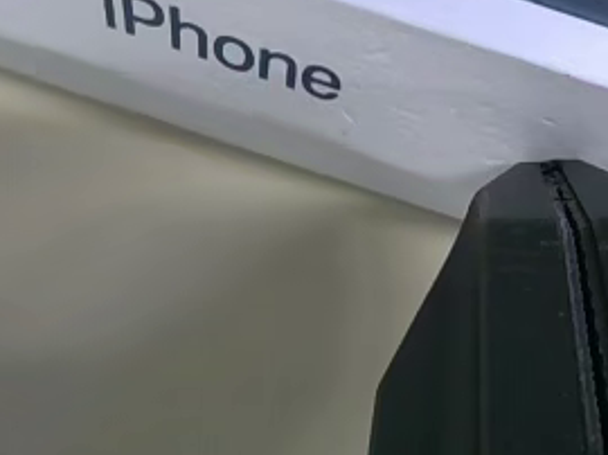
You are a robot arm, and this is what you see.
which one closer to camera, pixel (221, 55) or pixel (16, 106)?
pixel (221, 55)
